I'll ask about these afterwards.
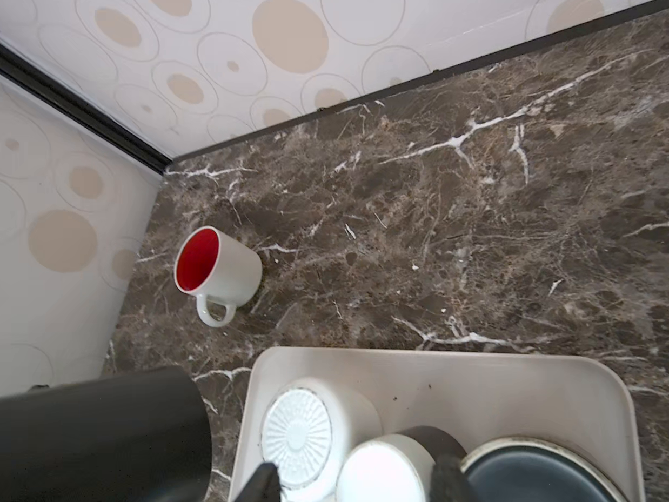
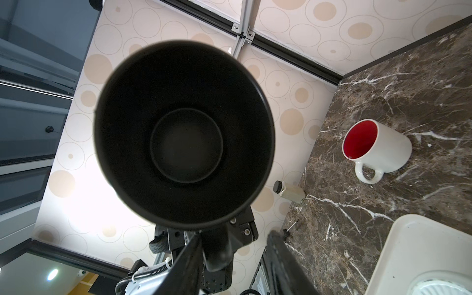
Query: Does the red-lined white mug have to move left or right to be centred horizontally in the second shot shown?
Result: Left
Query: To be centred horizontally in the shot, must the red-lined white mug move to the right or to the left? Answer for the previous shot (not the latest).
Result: Right
